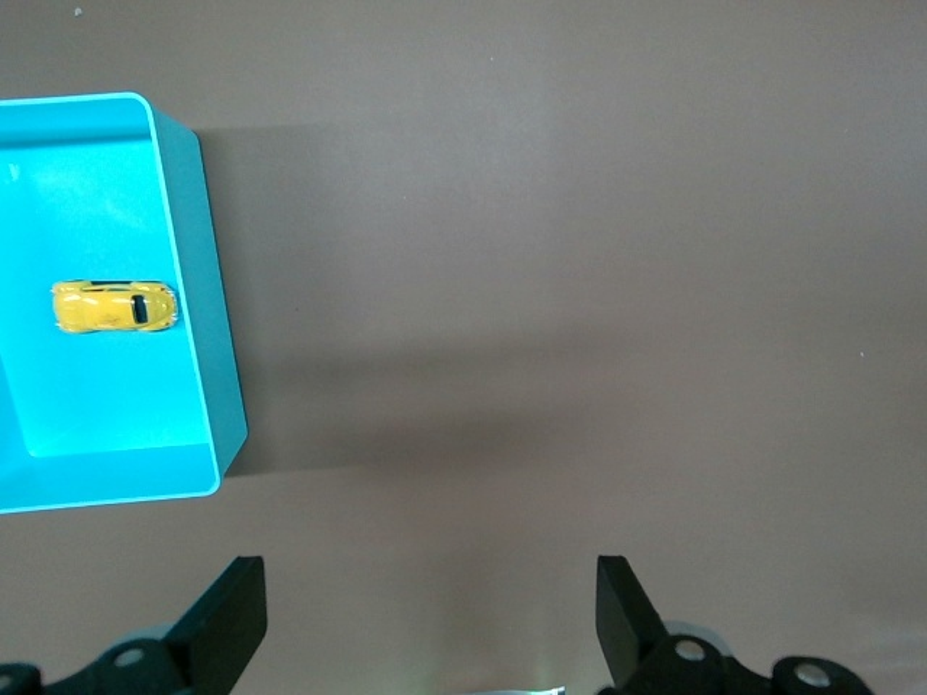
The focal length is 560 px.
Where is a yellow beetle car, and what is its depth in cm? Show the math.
Pixel: (89, 304)
Endpoints: (114, 281), (114, 329)
Apparent span = 329 - 281 = 48 px
Actual span ≈ 4.4 cm
Distance from the camera = focal length * actual span / apparent span = 560 * 4.4 / 48 = 51.3 cm
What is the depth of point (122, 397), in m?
0.56
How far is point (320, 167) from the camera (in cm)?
51.0
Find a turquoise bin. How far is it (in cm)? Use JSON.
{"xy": [113, 416], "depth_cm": 56.2}
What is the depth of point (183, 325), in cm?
54.2
